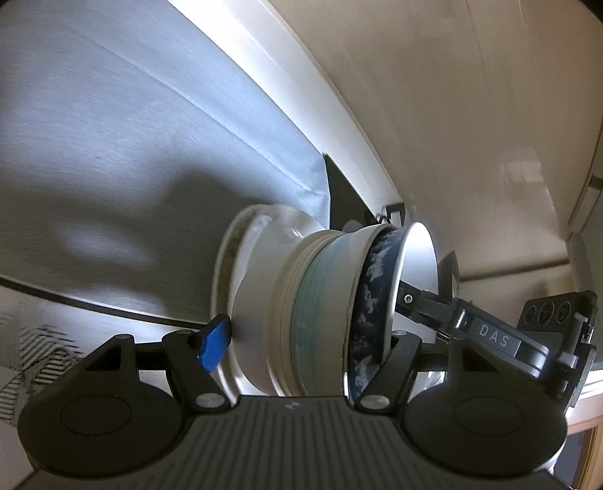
Tell me if the grey mat at (113, 124) is farther away than the spot at pixel (196, 208).
A) No
B) Yes
=> A)
camera to the spot at pixel (235, 177) distance pls
A) 25.6 cm
B) 8.2 cm
C) 14.5 cm
=> A)
Tell me the distance from the viewpoint to the spot at pixel (214, 243).
A) 15.2 cm
B) 35.3 cm
C) 23.2 cm
D) 53.9 cm
=> C)
What's the distance to the spot at pixel (259, 99) from the camera position?
A) 52.5 cm
B) 27.7 cm
=> B)
Using depth, how far is the spot at pixel (235, 177) from the grey mat at (113, 124)?
A) 12.9 cm
B) 26.0 cm
C) 6.4 cm
=> A)
